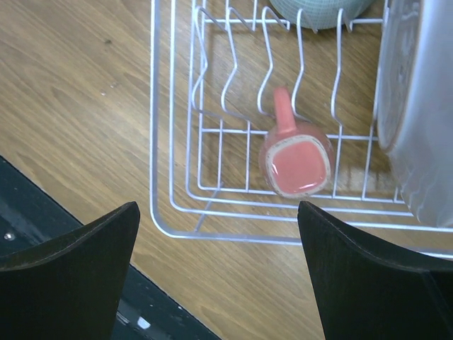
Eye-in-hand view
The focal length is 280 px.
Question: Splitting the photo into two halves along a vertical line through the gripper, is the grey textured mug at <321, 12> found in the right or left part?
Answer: Right

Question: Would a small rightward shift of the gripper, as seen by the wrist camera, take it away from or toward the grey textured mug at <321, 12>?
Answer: Toward

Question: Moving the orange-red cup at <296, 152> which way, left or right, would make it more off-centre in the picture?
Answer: Right

